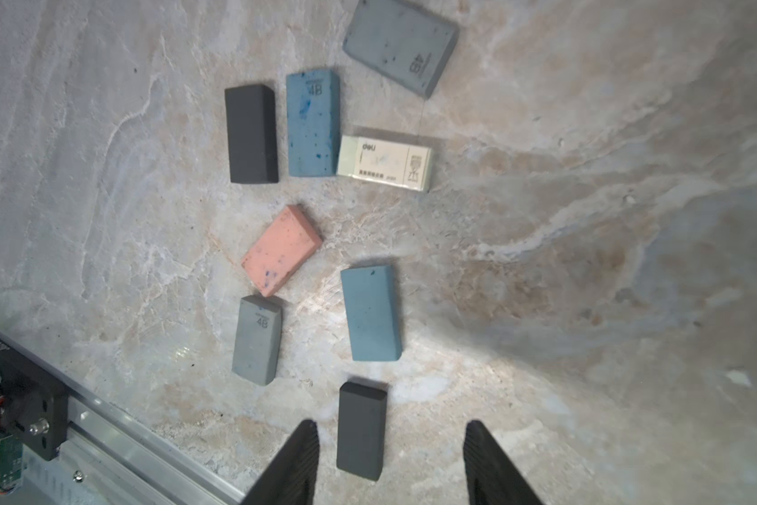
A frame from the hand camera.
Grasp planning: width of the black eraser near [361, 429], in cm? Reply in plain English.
A grasp on the black eraser near [361, 429] requires a jaw opening of about 2.6 cm.
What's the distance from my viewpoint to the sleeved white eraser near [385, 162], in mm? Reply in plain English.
The camera sees the sleeved white eraser near [385, 162] at a depth of 135 mm.
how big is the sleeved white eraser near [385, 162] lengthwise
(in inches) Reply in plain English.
The actual length of the sleeved white eraser near [385, 162] is close to 1.7 in.
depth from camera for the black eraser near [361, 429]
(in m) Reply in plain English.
Measured from the camera, the black eraser near [361, 429] is 0.161 m away.
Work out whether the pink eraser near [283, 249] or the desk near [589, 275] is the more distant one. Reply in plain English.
From the camera's viewpoint, the farther of the pink eraser near [283, 249] and the desk near [589, 275] is the pink eraser.
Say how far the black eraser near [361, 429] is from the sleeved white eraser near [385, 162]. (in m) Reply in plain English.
The vector from the black eraser near [361, 429] to the sleeved white eraser near [385, 162] has a length of 0.127 m.
